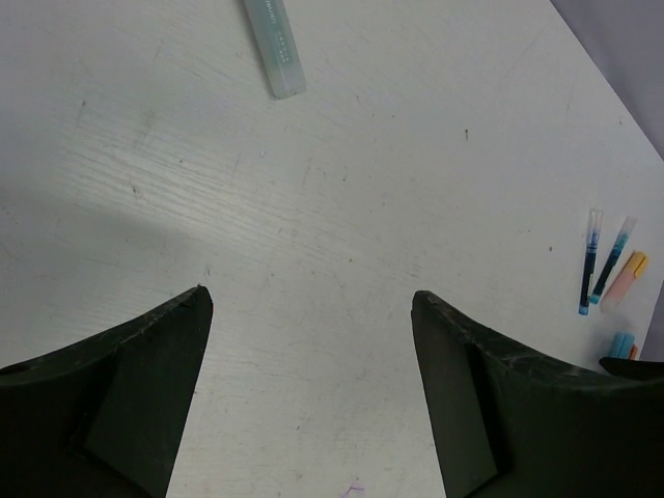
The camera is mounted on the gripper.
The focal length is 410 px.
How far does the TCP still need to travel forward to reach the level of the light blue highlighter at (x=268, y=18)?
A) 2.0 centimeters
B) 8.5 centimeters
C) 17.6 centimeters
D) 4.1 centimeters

C)

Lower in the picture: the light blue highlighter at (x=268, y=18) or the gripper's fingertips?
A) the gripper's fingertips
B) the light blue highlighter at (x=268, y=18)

A)

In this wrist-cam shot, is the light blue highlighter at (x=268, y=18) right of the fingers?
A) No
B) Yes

A)

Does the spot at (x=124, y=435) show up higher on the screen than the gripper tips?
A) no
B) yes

A)

